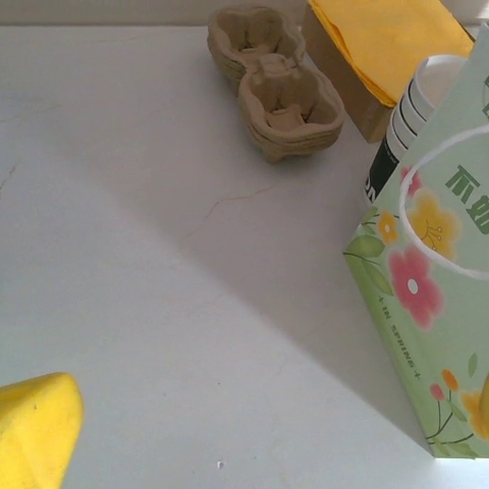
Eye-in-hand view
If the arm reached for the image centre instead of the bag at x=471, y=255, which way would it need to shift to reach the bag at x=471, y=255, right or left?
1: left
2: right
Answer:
2
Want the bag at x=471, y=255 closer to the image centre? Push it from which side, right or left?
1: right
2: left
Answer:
1
